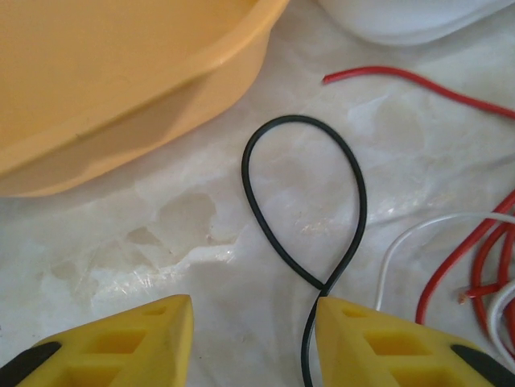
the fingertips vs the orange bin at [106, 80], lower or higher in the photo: Lower
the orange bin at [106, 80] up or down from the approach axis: Up
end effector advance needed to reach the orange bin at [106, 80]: 8.0 cm
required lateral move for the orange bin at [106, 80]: Left
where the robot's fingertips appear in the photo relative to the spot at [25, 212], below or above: Below
